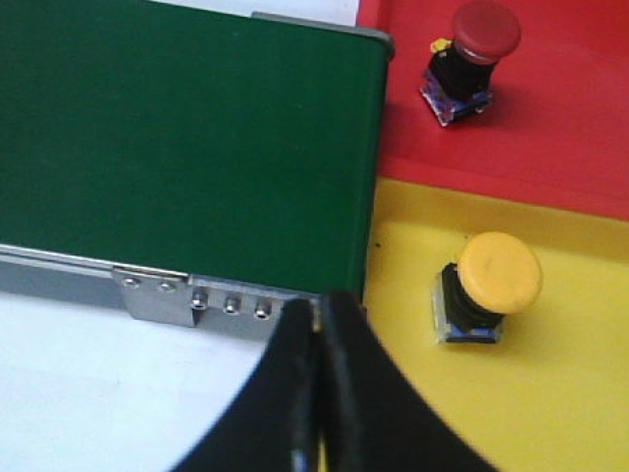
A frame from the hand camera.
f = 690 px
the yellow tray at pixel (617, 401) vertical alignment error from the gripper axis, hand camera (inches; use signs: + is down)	7
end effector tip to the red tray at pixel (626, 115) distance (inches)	15
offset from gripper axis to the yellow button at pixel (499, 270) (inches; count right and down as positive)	3, 3
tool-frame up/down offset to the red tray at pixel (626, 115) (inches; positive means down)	2
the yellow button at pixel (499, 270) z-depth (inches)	12
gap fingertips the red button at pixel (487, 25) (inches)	11
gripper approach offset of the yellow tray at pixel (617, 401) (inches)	8
